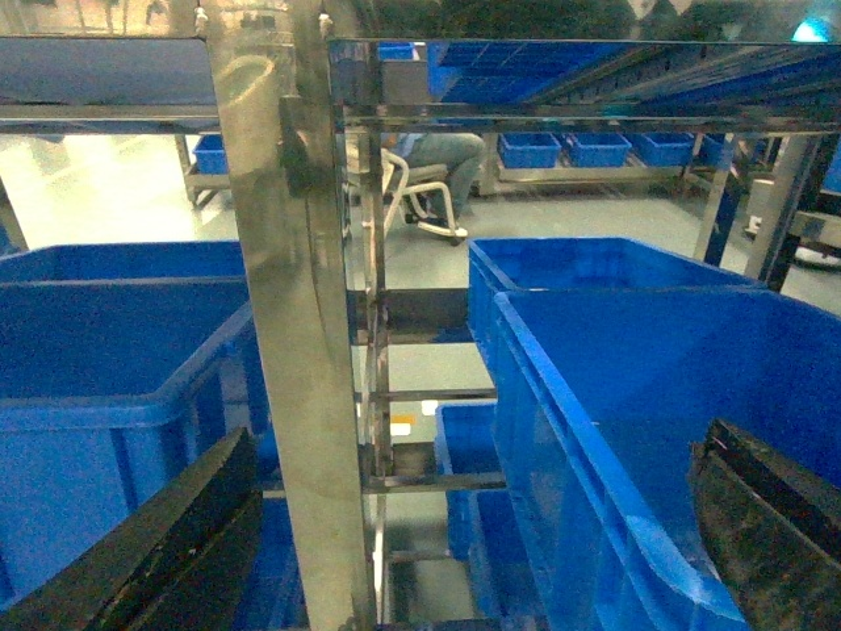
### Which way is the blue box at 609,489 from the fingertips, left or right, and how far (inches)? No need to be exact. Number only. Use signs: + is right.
+3

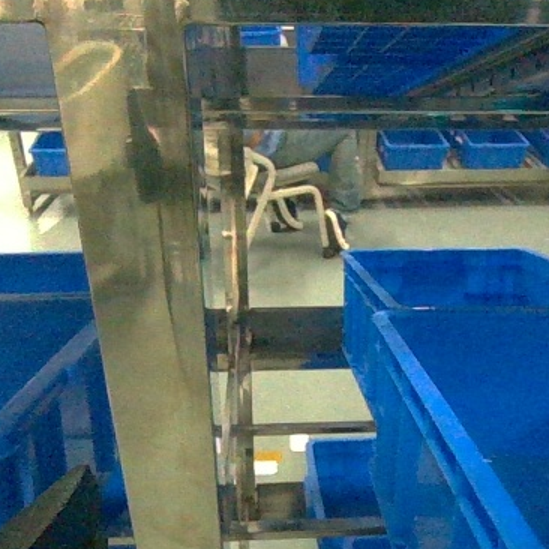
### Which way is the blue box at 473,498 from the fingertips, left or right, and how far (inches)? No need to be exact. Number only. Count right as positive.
+3

